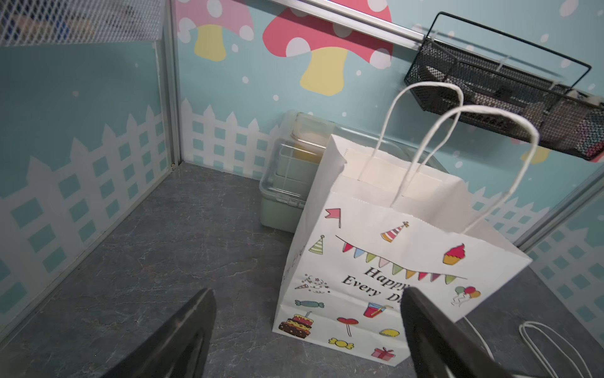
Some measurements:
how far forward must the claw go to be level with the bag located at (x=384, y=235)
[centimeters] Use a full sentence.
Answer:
In the gripper's forward direction, the gap from the tips to the bag located at (x=384, y=235) measures 9 cm.
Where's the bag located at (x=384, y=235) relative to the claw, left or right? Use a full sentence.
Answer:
Measured against the claw, the bag located at (x=384, y=235) lies right.
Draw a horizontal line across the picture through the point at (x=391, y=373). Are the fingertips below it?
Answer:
No.
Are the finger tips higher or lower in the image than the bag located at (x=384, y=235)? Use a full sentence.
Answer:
In the image, the finger tips appear lower than the bag located at (x=384, y=235).
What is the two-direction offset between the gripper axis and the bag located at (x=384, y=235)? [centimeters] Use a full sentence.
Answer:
To line the gripper up with the bag located at (x=384, y=235) in its own frame, it should move 8 cm right and 4 cm down.
